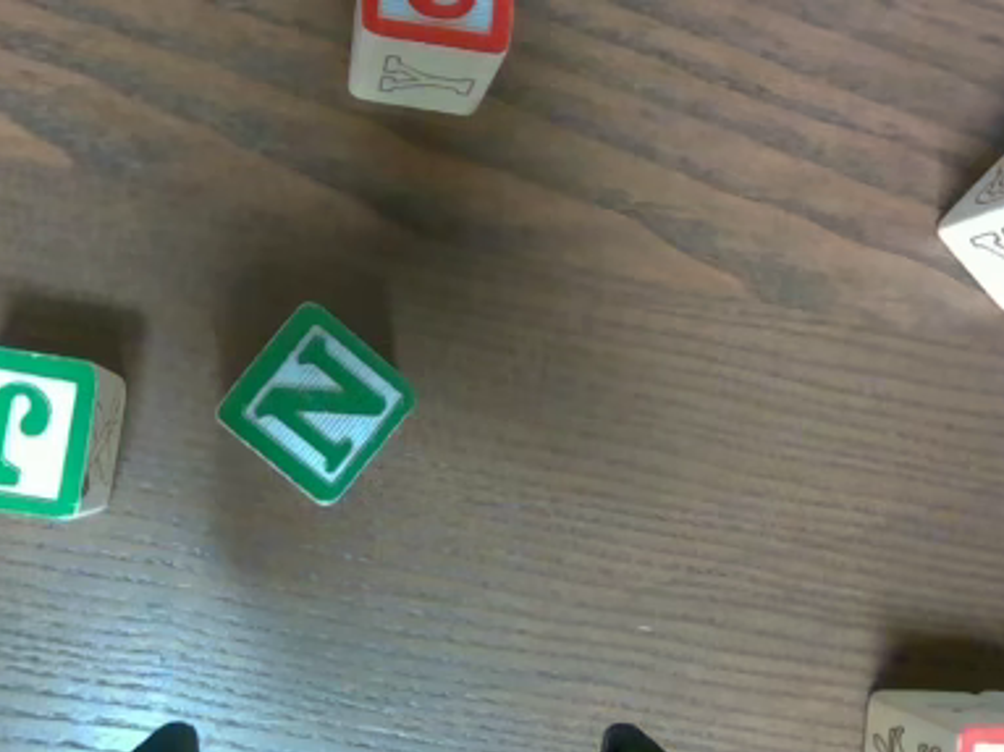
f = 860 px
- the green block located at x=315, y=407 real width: 3 cm
